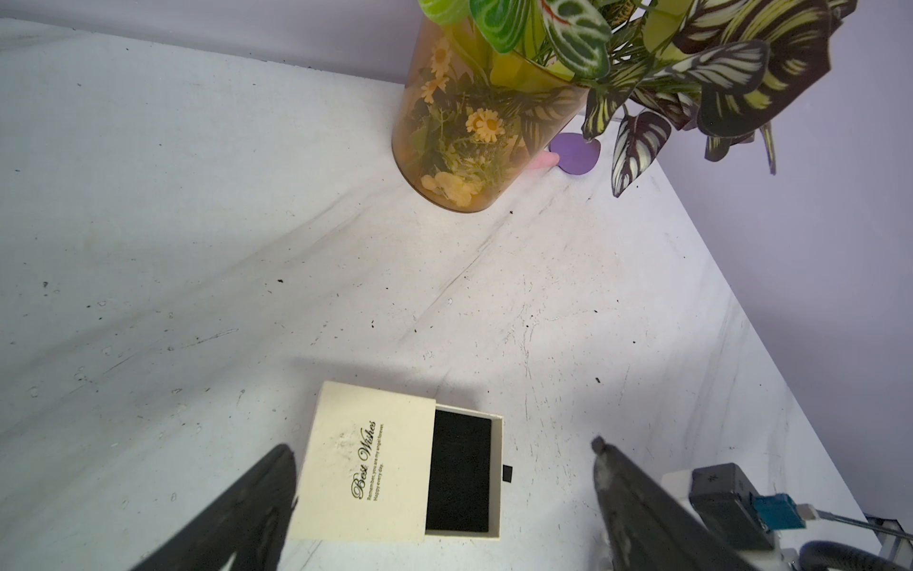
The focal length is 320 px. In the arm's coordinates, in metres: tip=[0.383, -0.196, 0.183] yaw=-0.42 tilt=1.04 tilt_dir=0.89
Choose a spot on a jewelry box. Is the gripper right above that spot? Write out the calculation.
Jewelry box: at (366, 455)
Where the gripper would land: (367, 470)
Gap right in the picture ≈ -0.001 m
Gap up in the picture ≈ 0.008 m
Picture right, in the arm's axes = (cos(yaw), sin(yaw)) = (cos(-0.42), sin(-0.42)) = (0.913, -0.408)
Picture up, in the arm's axes = (-sin(yaw), cos(yaw)) = (0.408, 0.913)
Move = gap right * picture right + gap up * picture up = -0.001 * (0.913, -0.408) + 0.008 * (0.408, 0.913) = (0.002, 0.008) m
New position = tip + move = (0.383, -0.196) + (0.002, 0.008) = (0.385, -0.188) m
Distance to move = sqrt(0.002^2 + 0.008^2) = 0.008 m
Lined up (within 0.02 m)? 0.008 < 0.02, so yes
